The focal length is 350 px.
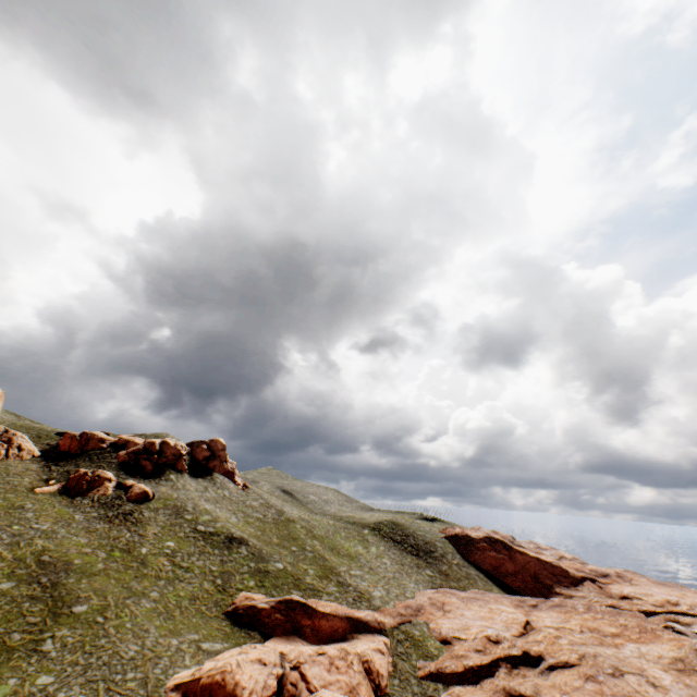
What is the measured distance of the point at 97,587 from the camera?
3381 centimetres

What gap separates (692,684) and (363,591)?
34.0 metres

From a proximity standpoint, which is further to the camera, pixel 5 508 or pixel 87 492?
pixel 87 492

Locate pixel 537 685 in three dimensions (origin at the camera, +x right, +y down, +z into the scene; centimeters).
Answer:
(1599, 2853, 2950)

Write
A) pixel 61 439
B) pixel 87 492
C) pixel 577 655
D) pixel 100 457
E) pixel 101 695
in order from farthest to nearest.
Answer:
pixel 61 439 > pixel 100 457 > pixel 87 492 > pixel 577 655 > pixel 101 695

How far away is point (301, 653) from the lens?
30781 mm

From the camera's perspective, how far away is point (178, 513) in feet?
171

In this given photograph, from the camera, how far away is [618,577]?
70875 mm

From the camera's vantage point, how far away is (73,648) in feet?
88.4

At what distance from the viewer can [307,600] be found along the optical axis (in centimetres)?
4222

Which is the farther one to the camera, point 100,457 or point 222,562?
point 100,457

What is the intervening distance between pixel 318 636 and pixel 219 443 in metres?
45.1

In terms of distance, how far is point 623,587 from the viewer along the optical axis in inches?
2618

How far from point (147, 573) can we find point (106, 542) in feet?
23.9

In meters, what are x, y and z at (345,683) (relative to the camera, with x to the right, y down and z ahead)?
(-0.23, 28.66, 29.83)

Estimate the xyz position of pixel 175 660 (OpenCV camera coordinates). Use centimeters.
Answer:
(-1429, 2584, 2886)

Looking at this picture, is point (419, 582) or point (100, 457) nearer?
point (419, 582)

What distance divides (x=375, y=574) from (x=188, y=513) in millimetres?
30069

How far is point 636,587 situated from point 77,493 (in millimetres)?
99532

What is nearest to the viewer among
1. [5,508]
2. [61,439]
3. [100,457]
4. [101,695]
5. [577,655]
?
[101,695]

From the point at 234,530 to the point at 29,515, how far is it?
81.3 ft

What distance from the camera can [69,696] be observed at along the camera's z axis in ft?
77.2

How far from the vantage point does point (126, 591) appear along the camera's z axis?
34.5 metres
